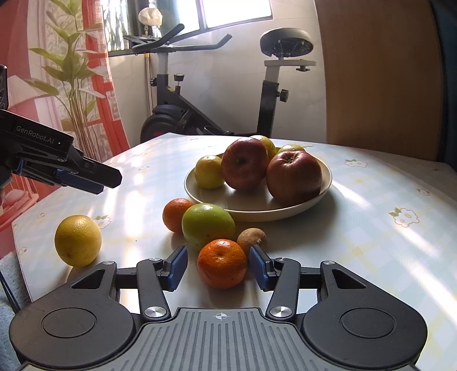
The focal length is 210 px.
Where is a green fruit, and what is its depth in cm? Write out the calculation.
Position in the image: (207, 223)
Edges: (182, 231), (230, 215)
Size in the image = sqrt((230 - 182)^2 + (231 - 215)^2) = 51 px
Physical size ≈ 4.6 cm
Depth = focal length * physical size / size in the image = 210 * 4.6 / 51 = 18.9 cm
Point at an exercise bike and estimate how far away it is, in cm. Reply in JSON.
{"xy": [173, 115], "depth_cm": 103.3}
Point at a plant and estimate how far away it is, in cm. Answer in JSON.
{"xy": [68, 67], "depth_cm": 58.2}
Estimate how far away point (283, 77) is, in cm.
93.9
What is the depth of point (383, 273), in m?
0.137
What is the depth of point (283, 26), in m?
0.768
